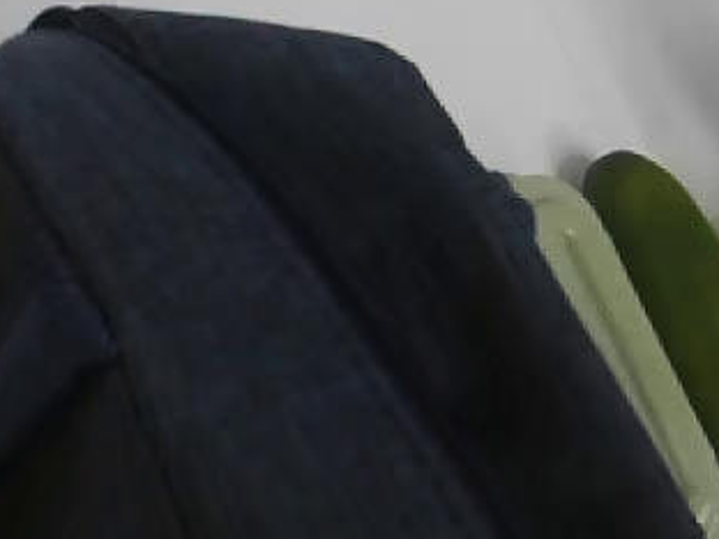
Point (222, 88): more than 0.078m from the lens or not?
yes

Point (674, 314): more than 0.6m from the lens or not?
no

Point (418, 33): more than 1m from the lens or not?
no

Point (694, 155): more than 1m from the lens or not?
no

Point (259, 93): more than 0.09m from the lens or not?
yes

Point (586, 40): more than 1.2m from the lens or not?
no

